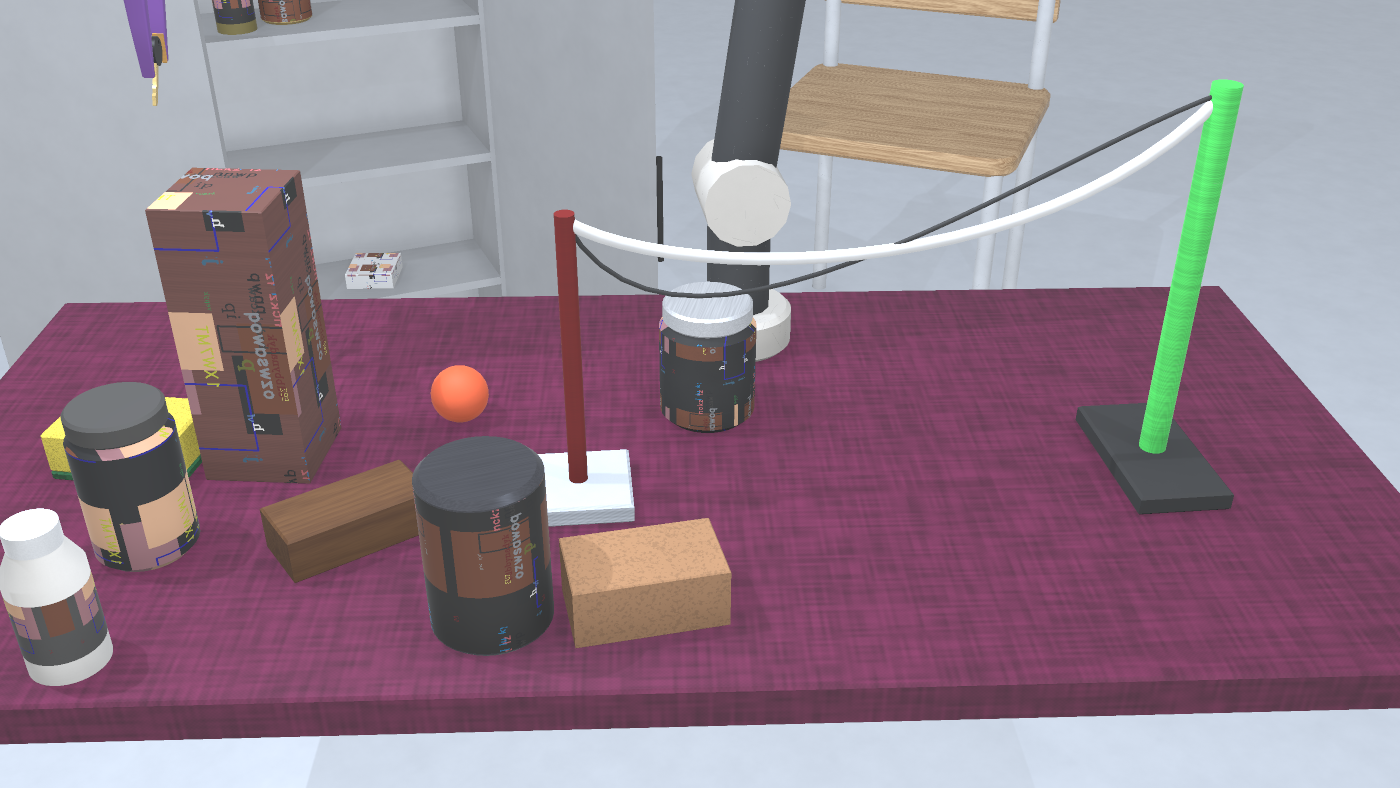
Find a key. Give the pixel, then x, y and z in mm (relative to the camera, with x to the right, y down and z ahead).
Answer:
(157, 62), at (-383, -234, 925)

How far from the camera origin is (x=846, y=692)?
0.746 meters

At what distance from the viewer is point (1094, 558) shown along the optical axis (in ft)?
2.775

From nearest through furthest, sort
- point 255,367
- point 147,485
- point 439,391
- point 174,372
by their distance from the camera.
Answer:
point 147,485 → point 255,367 → point 439,391 → point 174,372

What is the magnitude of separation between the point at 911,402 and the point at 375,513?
0.418 metres

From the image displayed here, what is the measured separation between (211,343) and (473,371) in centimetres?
19.1

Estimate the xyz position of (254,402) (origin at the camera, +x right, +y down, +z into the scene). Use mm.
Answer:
(-301, 6, 886)

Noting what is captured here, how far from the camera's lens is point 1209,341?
110.3 cm

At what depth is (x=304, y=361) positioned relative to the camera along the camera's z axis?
89.8 centimetres

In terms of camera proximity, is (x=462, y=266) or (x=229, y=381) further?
(x=462, y=266)

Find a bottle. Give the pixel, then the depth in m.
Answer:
(52, 600), 0.716 m

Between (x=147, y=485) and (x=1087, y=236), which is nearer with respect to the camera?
(x=147, y=485)

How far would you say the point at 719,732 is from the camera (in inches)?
63.14

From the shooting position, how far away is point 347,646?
2.533 feet

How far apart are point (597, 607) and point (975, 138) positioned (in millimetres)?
1530

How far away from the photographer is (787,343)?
3.568 ft

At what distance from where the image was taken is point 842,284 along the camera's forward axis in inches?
106.17

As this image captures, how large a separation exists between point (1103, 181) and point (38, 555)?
0.659 m

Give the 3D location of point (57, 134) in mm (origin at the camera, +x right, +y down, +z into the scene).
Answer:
(-853, -345, 1741)
